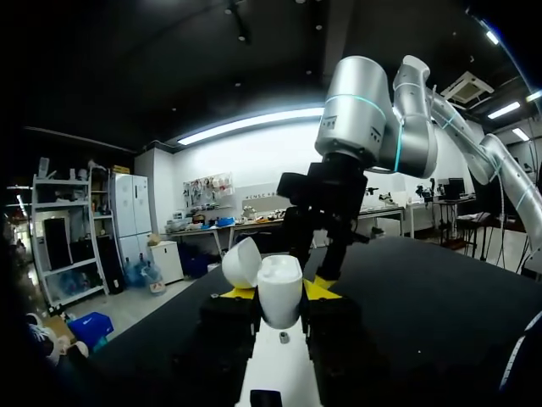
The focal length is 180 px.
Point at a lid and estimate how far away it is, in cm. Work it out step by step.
Position in the image: (241, 260)
Edges: (233, 246), (254, 288)
Apparent span = sqrt((254 - 233)^2 + (288 - 246)^2) = 47 px
Real span: about 2.7 cm
Depth = focal length * real span / apparent span = 180 * 2.7 / 47 = 10.3 cm
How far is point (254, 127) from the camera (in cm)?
317.8
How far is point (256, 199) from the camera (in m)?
3.17
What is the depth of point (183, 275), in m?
2.38
